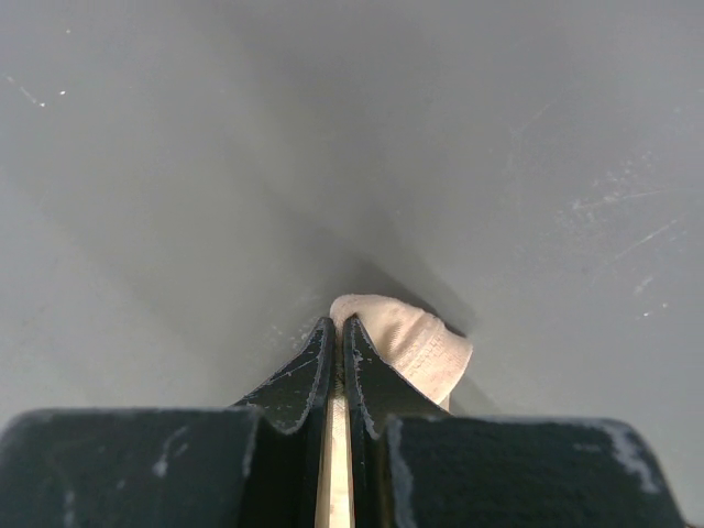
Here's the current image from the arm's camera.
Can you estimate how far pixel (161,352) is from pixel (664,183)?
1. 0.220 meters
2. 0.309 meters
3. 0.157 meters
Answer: 1
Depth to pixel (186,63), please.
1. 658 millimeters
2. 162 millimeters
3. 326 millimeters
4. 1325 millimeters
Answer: 2
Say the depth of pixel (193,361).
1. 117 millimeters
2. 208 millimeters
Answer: 2
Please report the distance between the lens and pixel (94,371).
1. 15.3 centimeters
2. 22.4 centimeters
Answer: 2
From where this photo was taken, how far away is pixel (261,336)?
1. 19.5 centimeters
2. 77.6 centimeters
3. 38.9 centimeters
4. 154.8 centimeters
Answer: 1
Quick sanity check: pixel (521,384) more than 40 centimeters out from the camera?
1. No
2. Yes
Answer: 1
